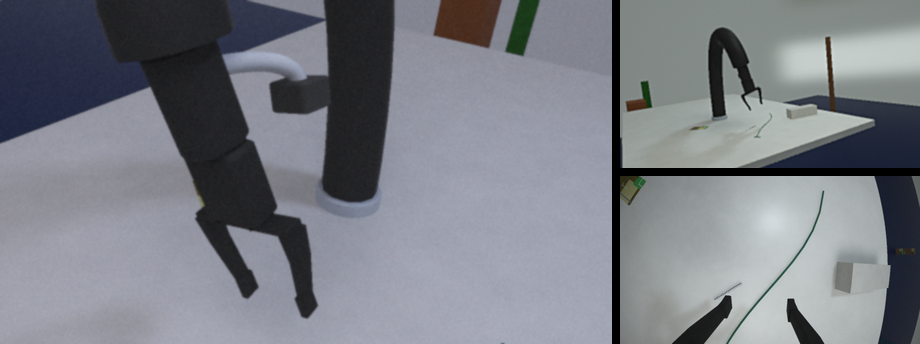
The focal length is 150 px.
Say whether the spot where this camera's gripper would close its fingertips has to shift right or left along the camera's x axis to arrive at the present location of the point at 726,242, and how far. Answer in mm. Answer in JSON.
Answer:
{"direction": "left", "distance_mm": 57}

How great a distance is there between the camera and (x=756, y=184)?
0.230m

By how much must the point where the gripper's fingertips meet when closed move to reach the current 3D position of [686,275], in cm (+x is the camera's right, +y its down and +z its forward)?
(-11.8, -2.1, 6.1)

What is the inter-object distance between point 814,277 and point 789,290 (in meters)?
0.055

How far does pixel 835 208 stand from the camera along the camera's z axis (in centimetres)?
27.7

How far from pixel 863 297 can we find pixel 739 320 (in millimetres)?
293

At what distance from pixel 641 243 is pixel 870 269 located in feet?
1.385

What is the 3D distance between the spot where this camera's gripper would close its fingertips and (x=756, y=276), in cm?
9.5

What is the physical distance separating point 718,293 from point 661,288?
3.87 inches

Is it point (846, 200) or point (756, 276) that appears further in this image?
point (846, 200)

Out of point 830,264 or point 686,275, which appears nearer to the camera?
point 686,275

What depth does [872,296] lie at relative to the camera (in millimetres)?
323

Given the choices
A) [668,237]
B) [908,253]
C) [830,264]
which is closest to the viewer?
[668,237]

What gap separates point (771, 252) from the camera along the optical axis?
0.242 metres

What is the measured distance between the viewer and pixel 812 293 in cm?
26.7

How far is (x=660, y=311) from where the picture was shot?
19.2cm

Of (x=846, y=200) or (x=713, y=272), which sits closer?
(x=713, y=272)

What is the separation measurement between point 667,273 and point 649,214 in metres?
0.107

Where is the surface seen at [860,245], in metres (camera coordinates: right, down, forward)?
(0.209, -0.033, 0.300)

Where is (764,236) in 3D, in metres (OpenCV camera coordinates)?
(-0.008, -0.037, 0.238)

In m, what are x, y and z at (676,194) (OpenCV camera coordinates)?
(-0.155, -0.109, 0.193)

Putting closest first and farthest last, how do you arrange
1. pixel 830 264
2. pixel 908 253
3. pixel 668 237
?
1. pixel 668 237
2. pixel 830 264
3. pixel 908 253

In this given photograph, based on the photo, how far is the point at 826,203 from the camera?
0.885 feet

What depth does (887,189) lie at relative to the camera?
5.604 ft

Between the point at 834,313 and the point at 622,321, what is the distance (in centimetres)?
43.9

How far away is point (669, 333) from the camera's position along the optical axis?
7.72 inches
